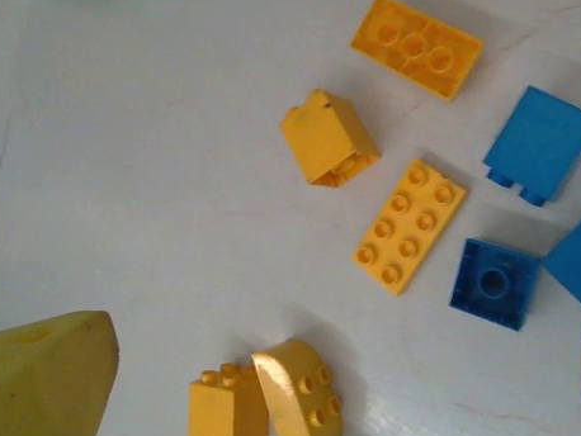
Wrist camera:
Does the blue lego near x=547, y=131 have a width above 2 cm?
Yes.
Is the yellow brick near x=424, y=203 wider than a width of 1.4 cm?
Yes.
In the image, should the yellow brick near x=424, y=203 move up or down to reach the blue lego near x=547, y=131?
Up.
